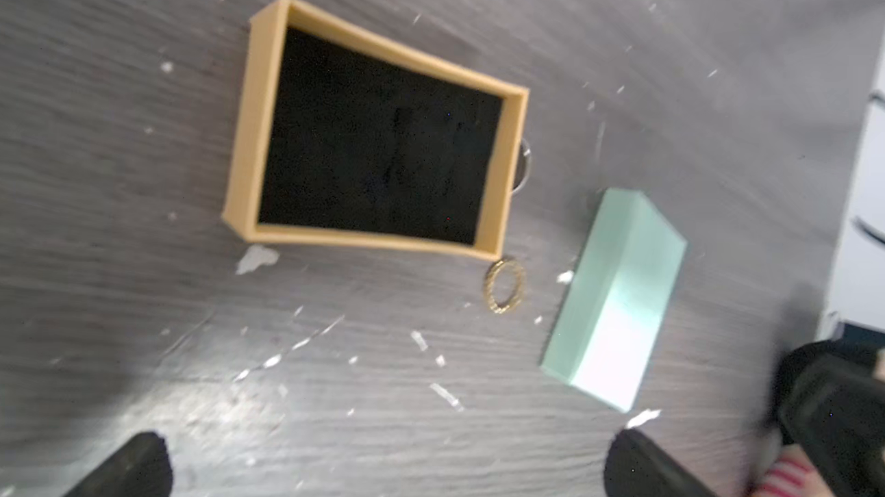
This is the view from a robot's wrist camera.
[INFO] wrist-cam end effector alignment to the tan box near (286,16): left by 2.1 cm and up by 7.5 cm
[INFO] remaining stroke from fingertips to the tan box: 5.0 cm
